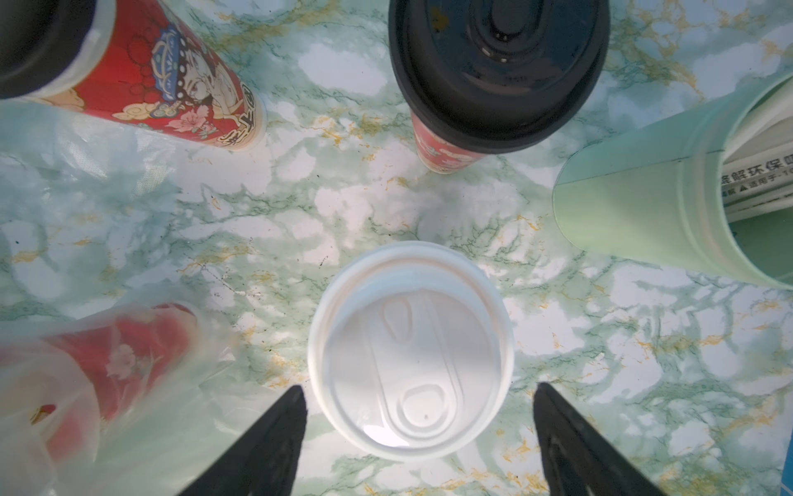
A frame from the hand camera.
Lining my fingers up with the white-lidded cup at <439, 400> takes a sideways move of 11 mm to the right.
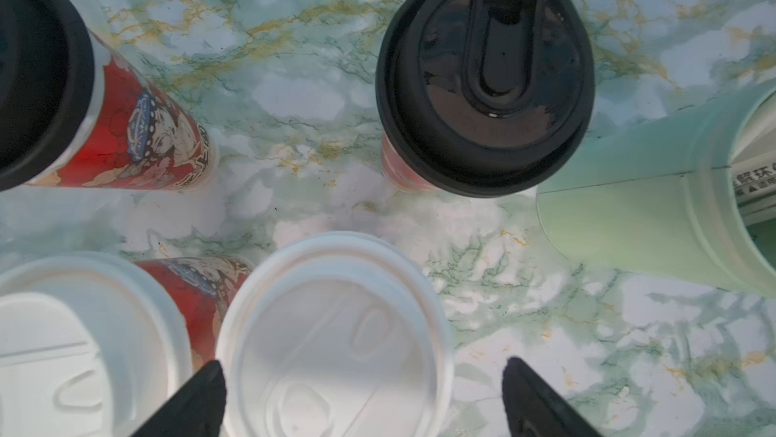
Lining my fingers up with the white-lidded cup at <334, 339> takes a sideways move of 8 mm to the left.
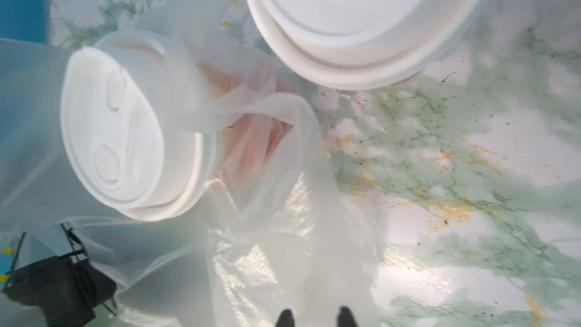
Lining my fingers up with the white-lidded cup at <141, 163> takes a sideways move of 77 mm to the left.
